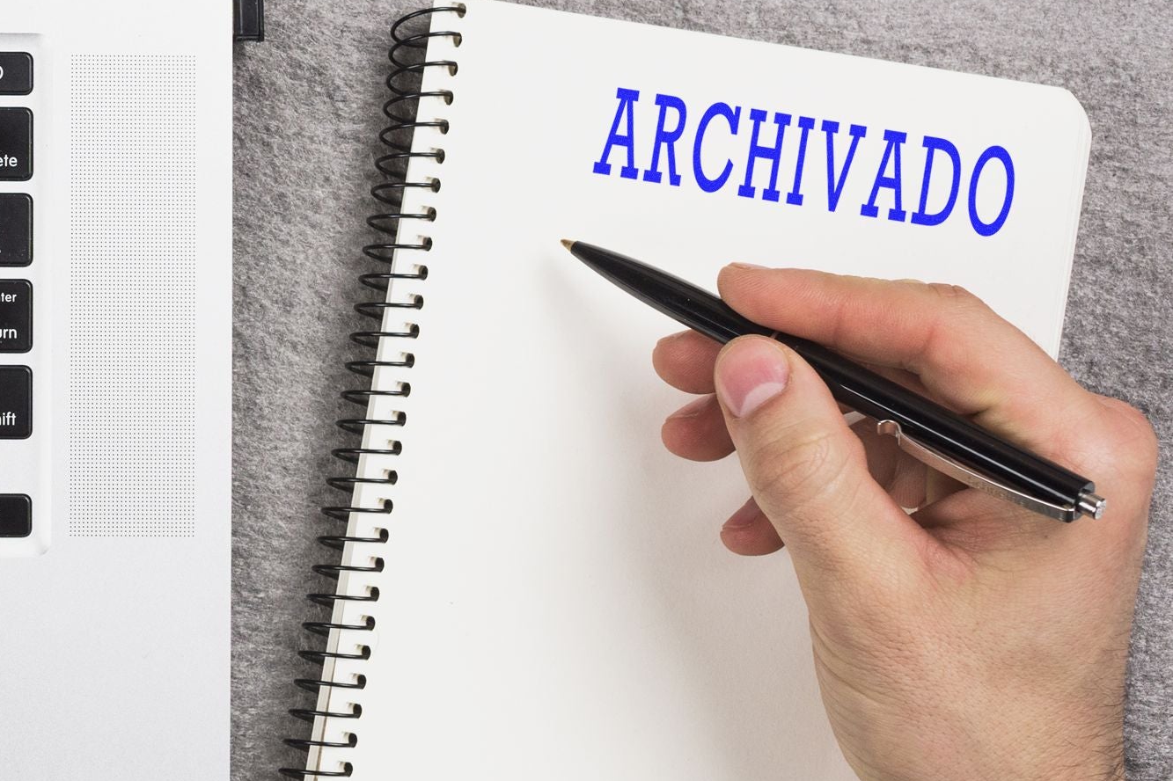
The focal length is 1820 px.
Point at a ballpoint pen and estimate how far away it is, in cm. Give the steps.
Location: (872, 397)
Edges: (563, 238), (1098, 515)
Apparent size = sqrt((1098 - 563)**2 + (515 - 238)**2) = 602 px
Physical size ~ 12.4 cm
Depth = focal length * physical size / apparent size = 1820 * 12.4 / 602 = 37.5 cm
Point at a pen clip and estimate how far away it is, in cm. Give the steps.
Location: (972, 473)
Edges: (875, 426), (1096, 515)
Apparent size = sqrt((1096 - 875)**2 + (515 - 426)**2) = 238 px
Physical size ~ 4.9 cm
Depth = focal length * physical size / apparent size = 1820 * 4.9 / 238 = 37.5 cm
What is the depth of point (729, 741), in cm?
41.3
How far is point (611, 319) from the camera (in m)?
0.416
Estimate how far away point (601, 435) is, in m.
0.414
